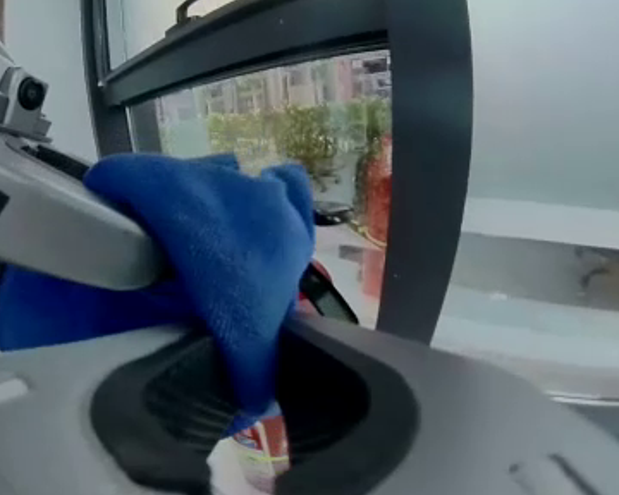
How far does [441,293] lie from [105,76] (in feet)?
3.144

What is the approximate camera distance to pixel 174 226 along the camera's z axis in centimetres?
7.1

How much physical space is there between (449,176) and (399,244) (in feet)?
0.303

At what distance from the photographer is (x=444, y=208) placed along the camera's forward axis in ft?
0.812

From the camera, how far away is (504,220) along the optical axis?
0.325 meters

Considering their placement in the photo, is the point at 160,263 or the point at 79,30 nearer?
the point at 160,263

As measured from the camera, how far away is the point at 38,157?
0.249 ft

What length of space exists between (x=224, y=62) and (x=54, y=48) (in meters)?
0.686

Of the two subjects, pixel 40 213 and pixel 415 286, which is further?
pixel 415 286

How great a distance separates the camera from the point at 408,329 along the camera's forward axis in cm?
34.0

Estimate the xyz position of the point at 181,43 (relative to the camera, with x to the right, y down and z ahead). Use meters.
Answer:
(-0.229, -0.368, 0.339)

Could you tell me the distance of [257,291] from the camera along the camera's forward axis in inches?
3.83

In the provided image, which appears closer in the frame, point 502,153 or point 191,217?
point 191,217

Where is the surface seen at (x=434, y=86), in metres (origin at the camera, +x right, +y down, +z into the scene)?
(0.118, -0.136, 0.196)

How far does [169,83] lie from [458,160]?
0.535m

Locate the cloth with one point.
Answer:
(212, 243)

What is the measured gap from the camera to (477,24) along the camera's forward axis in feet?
0.717

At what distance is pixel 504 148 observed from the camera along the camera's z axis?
0.929ft
